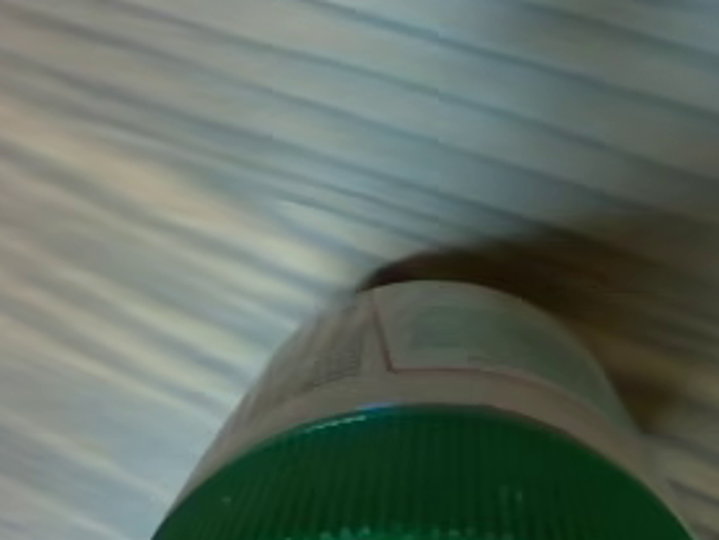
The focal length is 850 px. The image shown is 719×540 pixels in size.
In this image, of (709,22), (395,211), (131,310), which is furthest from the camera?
(131,310)

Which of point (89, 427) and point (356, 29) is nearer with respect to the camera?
point (356, 29)

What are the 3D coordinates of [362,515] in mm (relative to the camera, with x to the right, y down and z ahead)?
(0, 20, 66)

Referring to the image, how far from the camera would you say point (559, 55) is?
0.14 m

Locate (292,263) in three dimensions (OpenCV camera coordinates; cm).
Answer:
(-1.2, -0.1, 16.1)

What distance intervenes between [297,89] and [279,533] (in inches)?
3.94

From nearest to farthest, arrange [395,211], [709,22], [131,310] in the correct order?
[709,22] < [395,211] < [131,310]

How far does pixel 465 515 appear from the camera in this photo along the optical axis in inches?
2.59

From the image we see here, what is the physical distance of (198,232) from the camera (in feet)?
0.54

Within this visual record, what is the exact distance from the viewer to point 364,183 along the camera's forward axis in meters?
0.15

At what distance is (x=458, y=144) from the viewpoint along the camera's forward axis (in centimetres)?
14.7

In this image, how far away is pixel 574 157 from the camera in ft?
0.47

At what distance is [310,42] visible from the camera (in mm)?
149

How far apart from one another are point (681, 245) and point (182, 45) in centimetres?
9.5

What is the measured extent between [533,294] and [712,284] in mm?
31

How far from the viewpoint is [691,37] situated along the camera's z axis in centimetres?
13.3

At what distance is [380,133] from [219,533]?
93 millimetres

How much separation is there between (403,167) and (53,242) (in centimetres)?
7.3

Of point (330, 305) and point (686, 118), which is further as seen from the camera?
point (330, 305)

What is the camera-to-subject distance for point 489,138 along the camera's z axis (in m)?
0.14

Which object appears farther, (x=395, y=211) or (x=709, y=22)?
(x=395, y=211)

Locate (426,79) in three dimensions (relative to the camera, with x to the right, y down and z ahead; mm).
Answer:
(12, -32, 146)

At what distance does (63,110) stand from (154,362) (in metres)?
0.05
